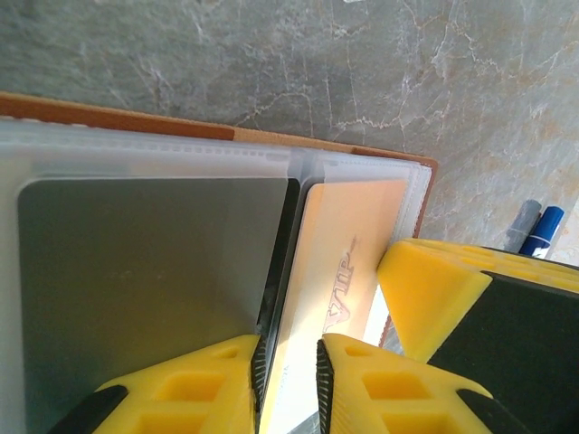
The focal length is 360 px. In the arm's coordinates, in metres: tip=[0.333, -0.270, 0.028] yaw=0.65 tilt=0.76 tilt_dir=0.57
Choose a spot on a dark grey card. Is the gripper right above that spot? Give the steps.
Dark grey card: at (145, 271)
Spot straight below the gripper: (277, 339)
Offset right in the image ≈ -0.028 m
Offset up in the image ≈ 0.038 m
Image right, in the arm's axes = (cos(yaw), sin(yaw)) = (cos(0.65), sin(0.65)) = (0.796, 0.605)
Image up, in the arm's axes = (-sin(yaw), cos(yaw)) = (-0.605, 0.796)
Move = offset right × image right + offset up × image up = -0.028 × (0.796, 0.605) + 0.038 × (-0.605, 0.796) = (-0.045, 0.013) m
Goal = tip + move = (0.333, -0.270) + (-0.045, 0.013) = (0.288, -0.257) m
Distance to move = √((-0.045)² + 0.013²) = 0.047 m
Lined up (within 0.02 m)? 0.047 ≥ 0.02, so no
